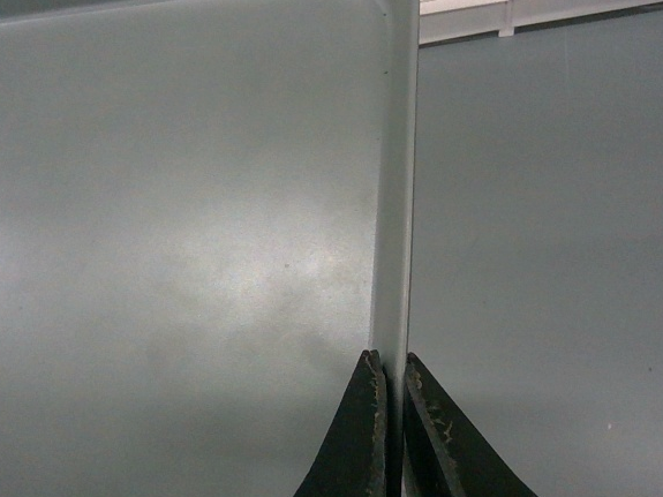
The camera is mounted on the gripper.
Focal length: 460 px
[request] How far from the camera would you say the silver tray at pixel x=172, y=231 is? (Unit: centimeters) Reply in plain English.
[reply] Maybe 12.6 centimeters.
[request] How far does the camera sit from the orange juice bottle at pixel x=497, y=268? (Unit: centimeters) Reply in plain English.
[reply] I can't see the orange juice bottle here.
